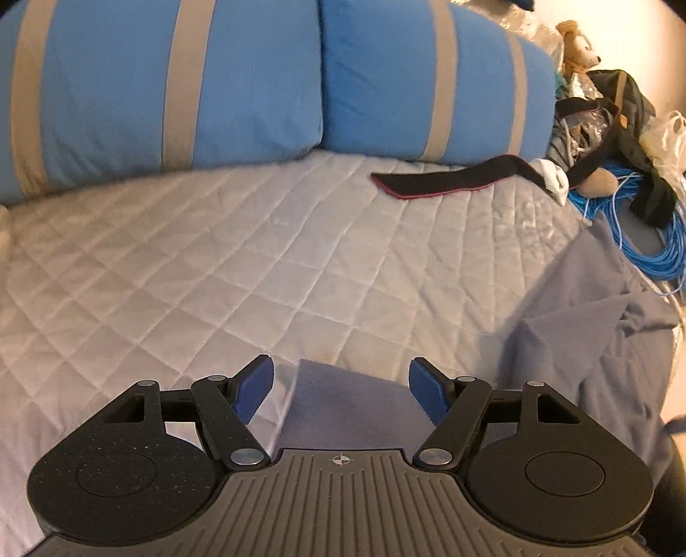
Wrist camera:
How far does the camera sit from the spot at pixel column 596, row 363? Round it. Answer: 24 centimeters
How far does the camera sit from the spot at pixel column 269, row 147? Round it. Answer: 38 centimeters
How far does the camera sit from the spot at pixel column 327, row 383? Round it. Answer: 20 centimeters
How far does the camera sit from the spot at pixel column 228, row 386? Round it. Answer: 10 centimeters
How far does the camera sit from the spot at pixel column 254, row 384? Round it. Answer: 11 centimeters
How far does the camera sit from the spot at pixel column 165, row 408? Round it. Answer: 8 centimeters
